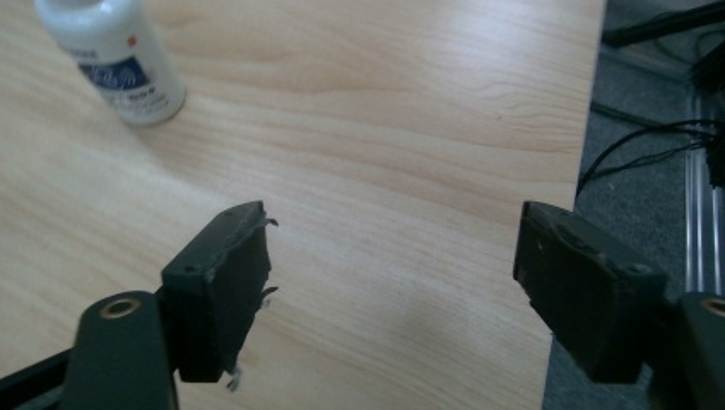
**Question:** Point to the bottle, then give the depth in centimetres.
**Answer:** column 115, row 58, 12.6 centimeters

